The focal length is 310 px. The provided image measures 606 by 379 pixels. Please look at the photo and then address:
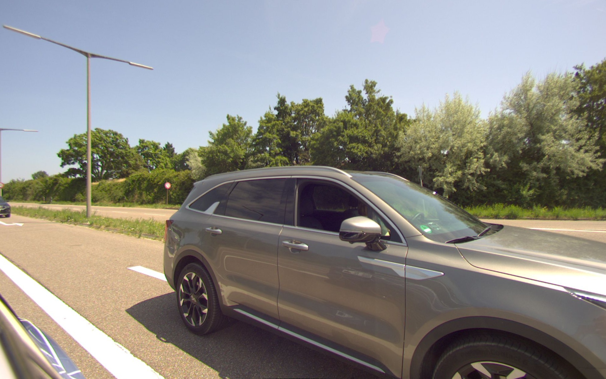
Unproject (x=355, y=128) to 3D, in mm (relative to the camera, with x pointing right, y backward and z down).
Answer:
(4150, -22953, -4270)

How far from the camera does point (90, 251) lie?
27.3ft

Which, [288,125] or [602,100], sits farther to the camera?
[288,125]

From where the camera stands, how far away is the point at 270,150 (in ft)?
97.0

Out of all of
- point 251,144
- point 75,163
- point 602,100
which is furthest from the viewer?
point 75,163

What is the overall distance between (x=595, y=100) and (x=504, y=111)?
6.22m

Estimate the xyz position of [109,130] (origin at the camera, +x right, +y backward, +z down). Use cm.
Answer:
(-3618, -6055, -1076)

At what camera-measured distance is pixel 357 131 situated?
74.5 ft

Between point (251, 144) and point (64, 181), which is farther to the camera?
point (64, 181)

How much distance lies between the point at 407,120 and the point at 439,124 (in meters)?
4.56

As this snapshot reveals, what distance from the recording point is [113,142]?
5995cm

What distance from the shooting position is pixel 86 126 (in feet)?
54.7

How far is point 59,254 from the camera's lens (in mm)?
7965

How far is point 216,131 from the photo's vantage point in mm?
34146

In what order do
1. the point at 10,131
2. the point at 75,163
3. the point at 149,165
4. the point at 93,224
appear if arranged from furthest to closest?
the point at 149,165 > the point at 75,163 > the point at 10,131 > the point at 93,224

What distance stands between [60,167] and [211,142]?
4242cm

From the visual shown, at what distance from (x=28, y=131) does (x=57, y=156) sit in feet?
69.1

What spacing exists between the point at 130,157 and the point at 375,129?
51.9 meters

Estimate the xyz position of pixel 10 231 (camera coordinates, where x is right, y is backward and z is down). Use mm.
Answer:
(-12404, -13576, 1805)

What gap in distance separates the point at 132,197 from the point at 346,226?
45.6 meters

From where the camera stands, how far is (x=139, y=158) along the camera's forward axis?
240ft

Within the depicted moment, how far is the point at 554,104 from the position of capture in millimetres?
19145

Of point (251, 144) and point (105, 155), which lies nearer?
point (251, 144)
